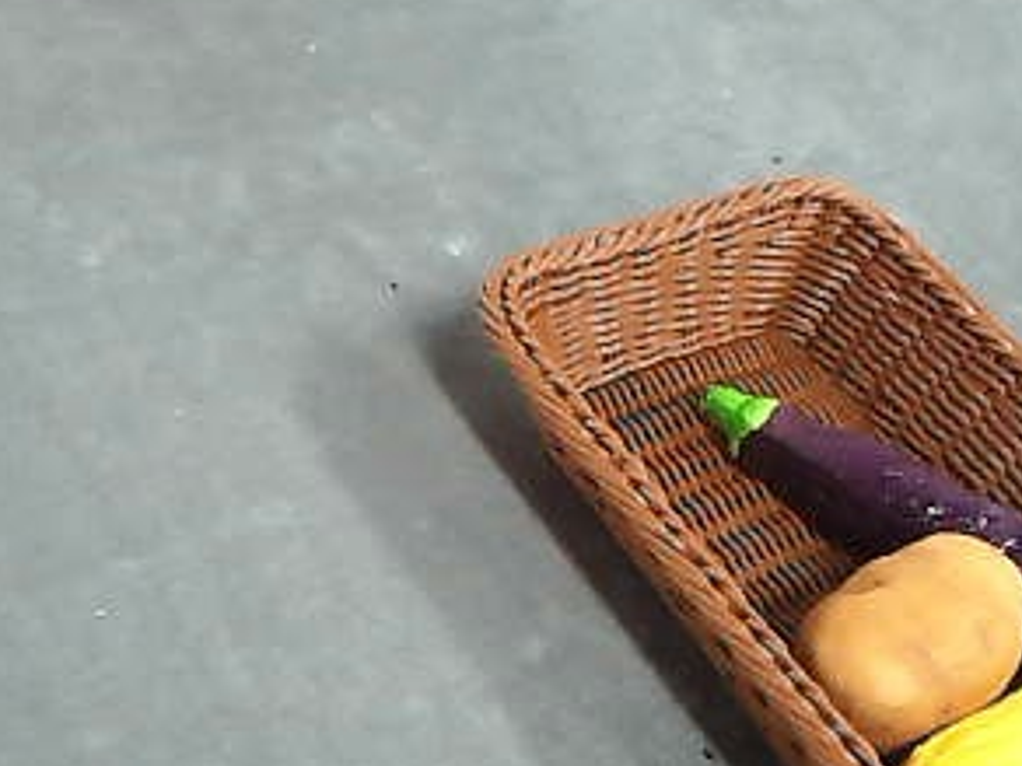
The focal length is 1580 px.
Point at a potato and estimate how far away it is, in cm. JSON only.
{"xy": [911, 648], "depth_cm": 49.8}
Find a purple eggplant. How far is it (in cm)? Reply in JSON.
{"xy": [873, 494], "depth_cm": 57.0}
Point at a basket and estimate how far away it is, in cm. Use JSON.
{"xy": [778, 285], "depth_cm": 66.0}
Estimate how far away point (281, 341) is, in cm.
62.6
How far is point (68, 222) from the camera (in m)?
0.644
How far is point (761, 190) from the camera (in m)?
0.629
